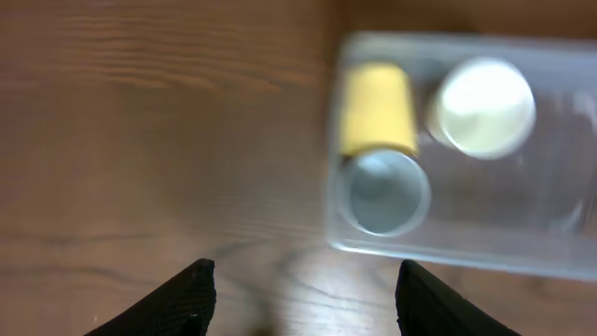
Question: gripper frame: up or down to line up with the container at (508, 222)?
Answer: down

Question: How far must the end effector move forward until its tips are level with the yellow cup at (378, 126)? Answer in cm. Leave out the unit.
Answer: 19.7

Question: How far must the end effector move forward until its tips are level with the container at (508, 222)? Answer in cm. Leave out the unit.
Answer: 22.3

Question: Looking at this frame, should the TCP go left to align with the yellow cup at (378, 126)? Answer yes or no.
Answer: no

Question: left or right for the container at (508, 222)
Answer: right

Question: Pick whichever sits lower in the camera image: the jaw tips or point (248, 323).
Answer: point (248, 323)

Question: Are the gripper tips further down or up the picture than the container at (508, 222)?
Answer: down

